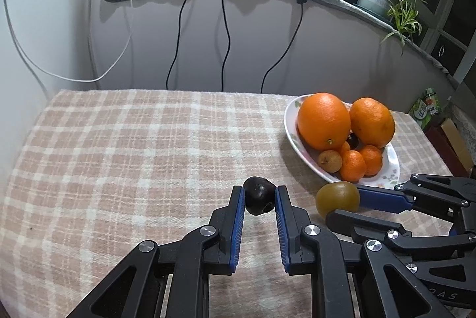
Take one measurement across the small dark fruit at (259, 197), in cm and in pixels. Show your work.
Actual size ≈ 2.4 cm
Edge pixels: (259, 177), (259, 214)
Apparent size = 214 − 177 = 37 px
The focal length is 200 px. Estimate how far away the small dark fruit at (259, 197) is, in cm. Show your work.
Depth = focal length × actual size / apparent size = 200 × 2.4 / 37 = 13.0 cm
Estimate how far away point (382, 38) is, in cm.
47.0
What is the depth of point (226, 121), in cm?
25.6
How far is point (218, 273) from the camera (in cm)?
6.7
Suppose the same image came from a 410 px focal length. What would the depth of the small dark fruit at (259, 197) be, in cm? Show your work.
Depth = focal length × actual size / apparent size = 410 × 2.4 / 37 = 26.6 cm
